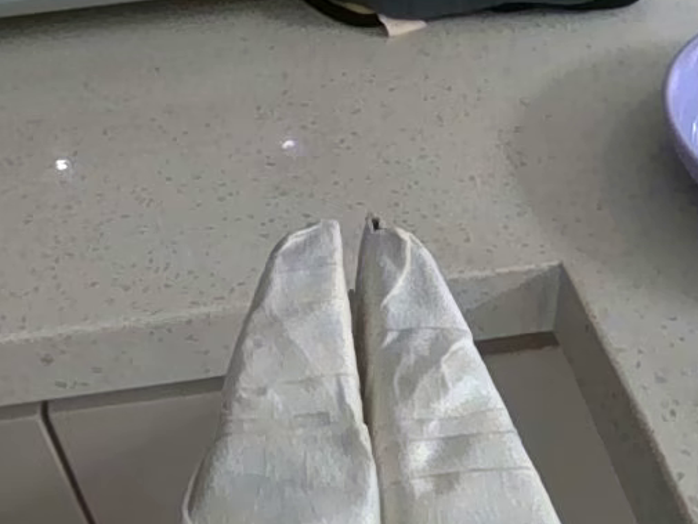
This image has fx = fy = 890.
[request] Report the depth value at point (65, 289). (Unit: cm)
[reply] Maybe 35 centimeters.
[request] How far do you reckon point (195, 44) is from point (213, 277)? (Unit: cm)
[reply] 18 centimeters
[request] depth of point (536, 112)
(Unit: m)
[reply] Roughly 0.42 meters.
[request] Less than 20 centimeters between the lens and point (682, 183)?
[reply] nope
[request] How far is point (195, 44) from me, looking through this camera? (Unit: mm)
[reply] Roughly 477 millimeters from the viewpoint.
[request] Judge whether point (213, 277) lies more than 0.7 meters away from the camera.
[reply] nope
